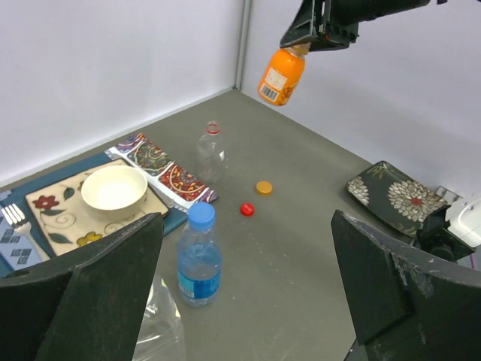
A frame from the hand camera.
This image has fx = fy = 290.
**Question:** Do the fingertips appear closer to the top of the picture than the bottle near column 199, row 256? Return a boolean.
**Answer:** True

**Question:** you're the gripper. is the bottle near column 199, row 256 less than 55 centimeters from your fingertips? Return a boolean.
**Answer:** True

